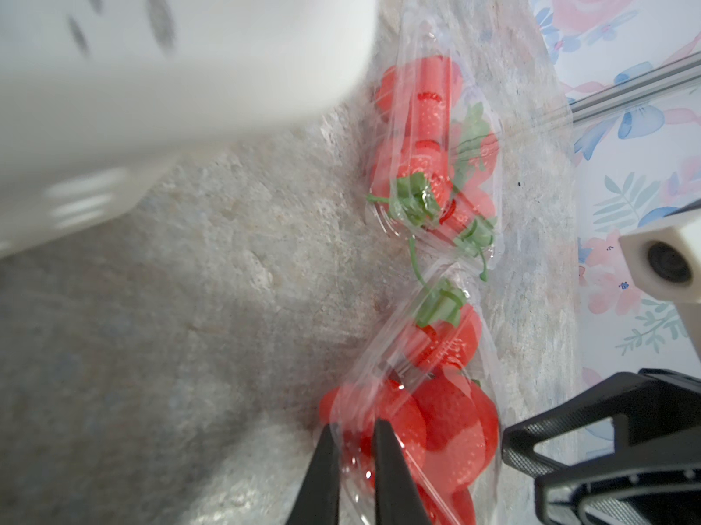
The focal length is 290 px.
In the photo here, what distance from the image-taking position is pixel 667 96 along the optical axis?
1.723ft

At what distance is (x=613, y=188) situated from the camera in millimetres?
557

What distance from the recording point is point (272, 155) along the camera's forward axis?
115 millimetres

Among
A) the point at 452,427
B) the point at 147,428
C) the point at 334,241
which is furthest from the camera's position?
the point at 334,241

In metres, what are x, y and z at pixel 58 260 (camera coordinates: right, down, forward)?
(-0.071, 0.000, 0.073)

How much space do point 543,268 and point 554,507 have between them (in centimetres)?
32.0

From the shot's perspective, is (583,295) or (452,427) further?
(583,295)

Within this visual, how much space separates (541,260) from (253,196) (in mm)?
374

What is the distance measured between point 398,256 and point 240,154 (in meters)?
0.09

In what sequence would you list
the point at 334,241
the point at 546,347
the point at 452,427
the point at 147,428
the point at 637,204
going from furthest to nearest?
the point at 637,204 → the point at 546,347 → the point at 334,241 → the point at 452,427 → the point at 147,428

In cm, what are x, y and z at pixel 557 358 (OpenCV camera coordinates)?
(27.6, 11.9, 38.1)

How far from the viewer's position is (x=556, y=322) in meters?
0.39

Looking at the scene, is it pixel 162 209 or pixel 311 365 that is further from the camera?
pixel 311 365

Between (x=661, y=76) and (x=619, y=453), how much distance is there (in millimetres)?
708

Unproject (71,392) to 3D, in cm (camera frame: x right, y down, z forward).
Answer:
(-6.9, 3.0, 7.3)

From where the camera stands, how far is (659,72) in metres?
0.51

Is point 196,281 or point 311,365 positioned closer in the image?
point 196,281

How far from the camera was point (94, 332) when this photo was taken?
0.252 ft

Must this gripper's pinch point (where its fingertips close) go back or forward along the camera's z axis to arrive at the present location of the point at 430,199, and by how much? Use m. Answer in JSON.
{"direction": "forward", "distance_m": 0.037}

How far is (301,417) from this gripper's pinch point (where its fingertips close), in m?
0.03

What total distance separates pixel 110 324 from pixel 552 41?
68.5cm

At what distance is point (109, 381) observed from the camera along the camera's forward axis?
0.08 meters

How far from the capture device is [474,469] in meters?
0.11

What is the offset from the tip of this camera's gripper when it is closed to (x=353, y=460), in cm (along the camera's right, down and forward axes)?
(-0.1, 0.7, -0.2)

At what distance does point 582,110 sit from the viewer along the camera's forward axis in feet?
1.94

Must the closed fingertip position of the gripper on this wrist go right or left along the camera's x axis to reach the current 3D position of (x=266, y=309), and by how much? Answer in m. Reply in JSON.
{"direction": "left", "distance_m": 0.033}

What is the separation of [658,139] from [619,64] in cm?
14.5
